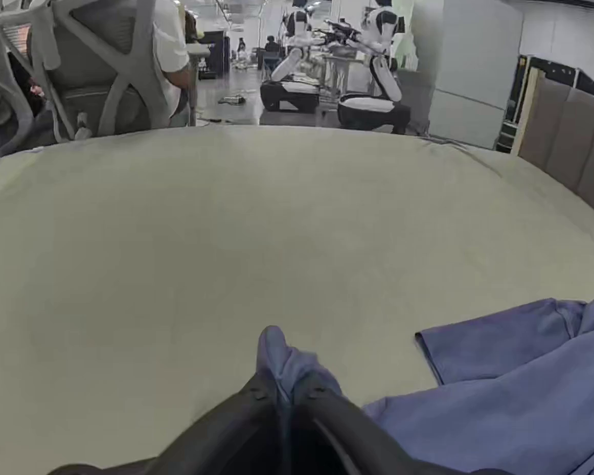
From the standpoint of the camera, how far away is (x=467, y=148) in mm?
857

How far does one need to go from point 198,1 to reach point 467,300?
7484 millimetres

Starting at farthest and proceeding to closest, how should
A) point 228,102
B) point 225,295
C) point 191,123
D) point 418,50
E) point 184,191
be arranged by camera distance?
point 228,102 → point 418,50 → point 191,123 → point 184,191 → point 225,295

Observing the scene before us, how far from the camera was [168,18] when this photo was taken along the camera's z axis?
56.4 centimetres

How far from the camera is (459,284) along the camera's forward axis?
0.294 m

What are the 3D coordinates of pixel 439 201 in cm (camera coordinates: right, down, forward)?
(24.8, -6.5, 46.8)

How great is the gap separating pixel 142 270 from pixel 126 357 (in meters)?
0.104

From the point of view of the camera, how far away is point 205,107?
3507mm

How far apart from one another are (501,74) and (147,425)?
3.671m

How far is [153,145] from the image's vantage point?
24.14 inches

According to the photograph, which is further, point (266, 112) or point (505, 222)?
point (266, 112)

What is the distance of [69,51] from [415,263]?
883mm

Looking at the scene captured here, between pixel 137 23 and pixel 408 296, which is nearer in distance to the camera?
pixel 408 296

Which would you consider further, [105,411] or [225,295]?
[225,295]

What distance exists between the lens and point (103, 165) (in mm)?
503

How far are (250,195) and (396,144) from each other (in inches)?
20.25

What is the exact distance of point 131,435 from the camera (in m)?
0.139

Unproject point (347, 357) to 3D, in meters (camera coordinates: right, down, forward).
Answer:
(0.040, 0.093, 0.212)

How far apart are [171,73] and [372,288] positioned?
2.765 ft

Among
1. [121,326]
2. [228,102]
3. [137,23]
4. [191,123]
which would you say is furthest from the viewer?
[228,102]

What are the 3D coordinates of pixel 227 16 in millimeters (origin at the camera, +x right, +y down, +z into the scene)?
(-1489, -4973, 5204)

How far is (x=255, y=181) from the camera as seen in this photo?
462mm

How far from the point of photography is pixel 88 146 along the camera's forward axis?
615 mm
